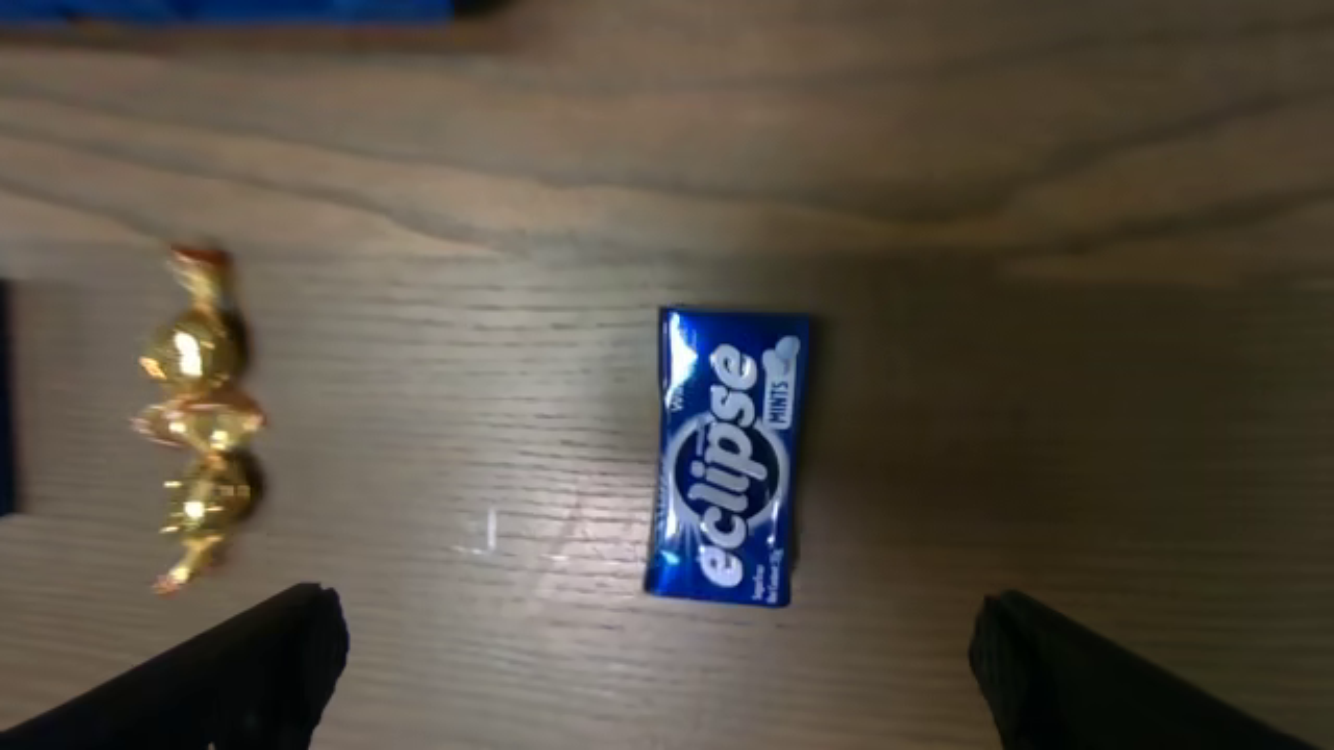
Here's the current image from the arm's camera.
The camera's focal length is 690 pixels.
The true width of the blue mint pack @ (x=734, y=355) is 33 mm.
At full length, the blue mint pack @ (x=734, y=355) measures close to 75 mm.
The depth of the blue mint pack @ (x=734, y=355) is 171 mm.
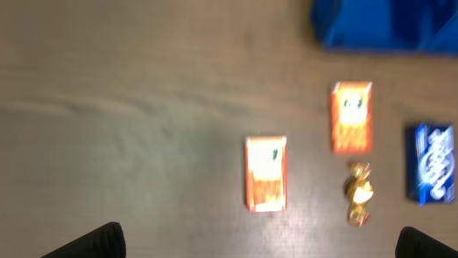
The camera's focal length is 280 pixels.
The true width of the small orange plastic mint box @ (x=352, y=99) is 41 mm.
At full length, the small orange plastic mint box @ (x=352, y=99) measures close to 72 mm.
The depth of the small orange plastic mint box @ (x=352, y=99) is 283 mm.
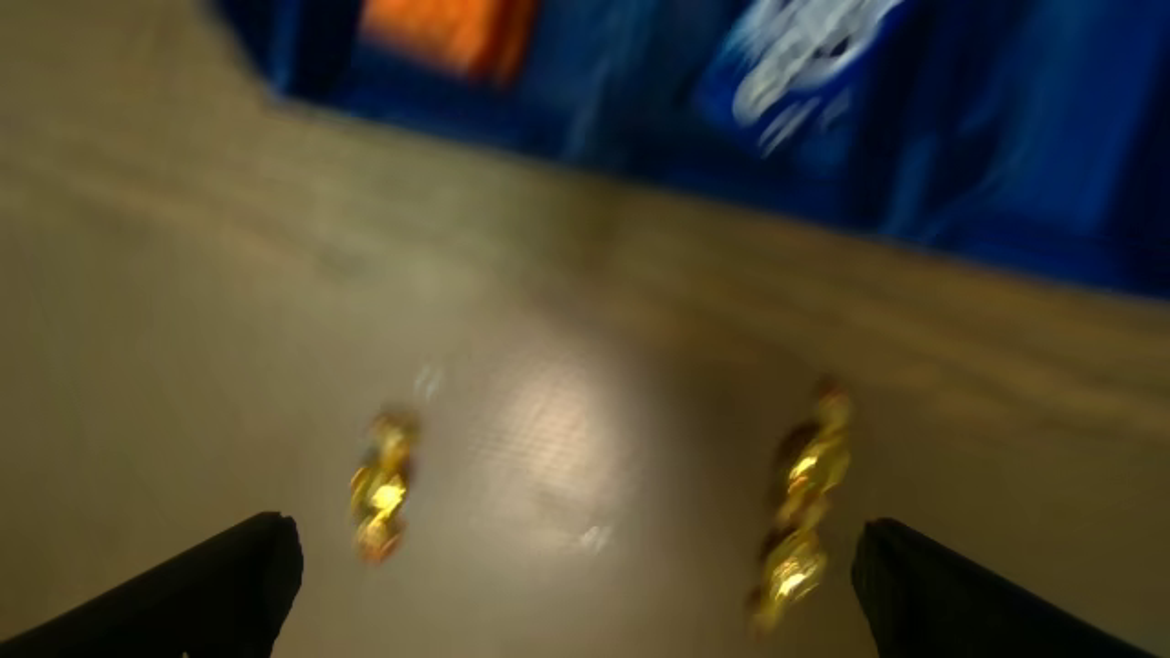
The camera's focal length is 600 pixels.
The true width of the gold-wrapped candy @ (x=379, y=485) is 23 mm.
The depth of the gold-wrapped candy @ (x=379, y=485) is 241 mm.
